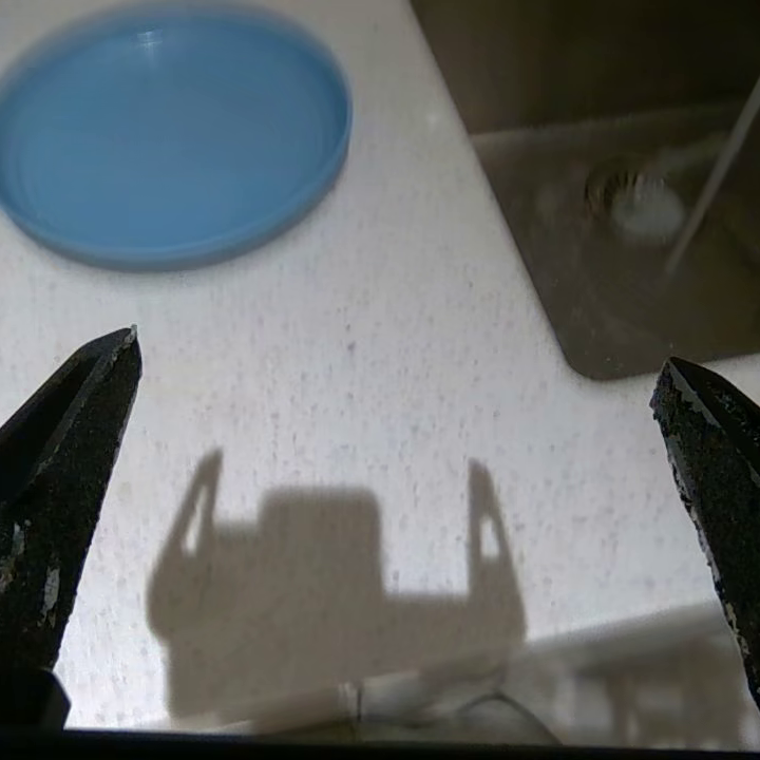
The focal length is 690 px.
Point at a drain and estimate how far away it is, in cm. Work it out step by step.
Pixel: (633, 202)
Edge pixels: (595, 169), (674, 234)
Span in the image = sqrt((674 - 595)**2 + (234 - 169)**2) = 102 px
Real span ~ 10.4 cm
Depth = focal length * real span / span in the image = 690 * 10.4 / 102 = 70.4 cm
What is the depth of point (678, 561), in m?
0.276
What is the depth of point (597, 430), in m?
0.304
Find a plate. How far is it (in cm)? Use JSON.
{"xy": [165, 125], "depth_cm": 39.6}
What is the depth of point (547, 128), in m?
0.716
